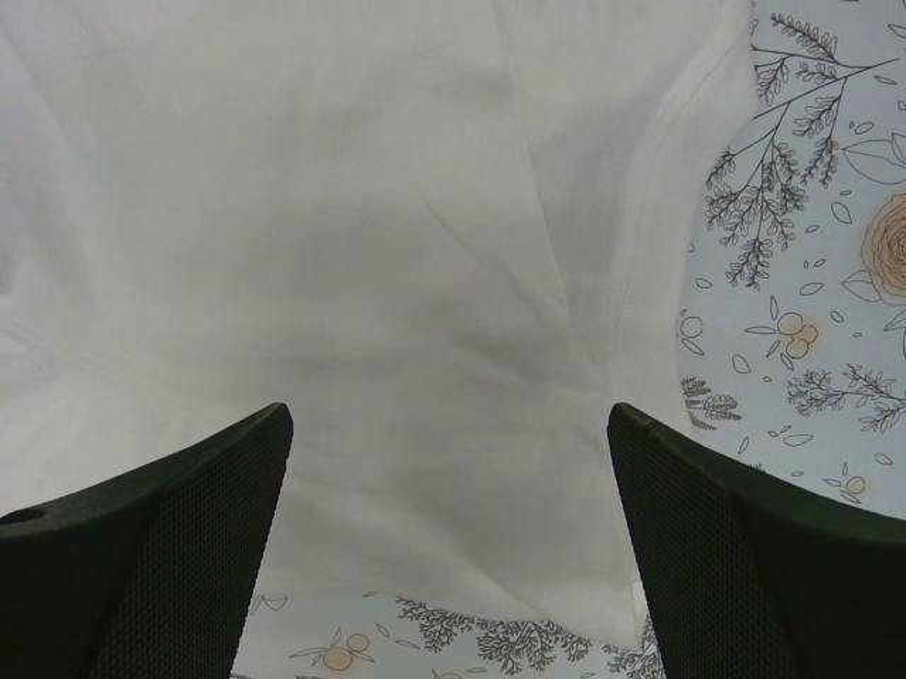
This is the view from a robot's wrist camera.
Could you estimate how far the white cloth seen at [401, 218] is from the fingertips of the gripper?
7.5 cm
